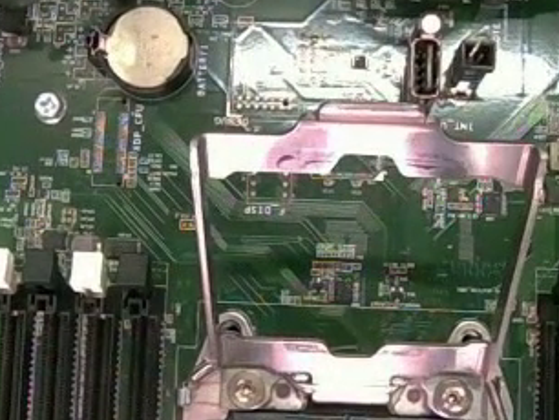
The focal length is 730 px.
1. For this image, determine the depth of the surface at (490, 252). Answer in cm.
16.9 centimetres
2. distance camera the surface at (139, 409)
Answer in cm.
16.6 centimetres
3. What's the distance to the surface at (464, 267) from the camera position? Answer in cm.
16.9 centimetres
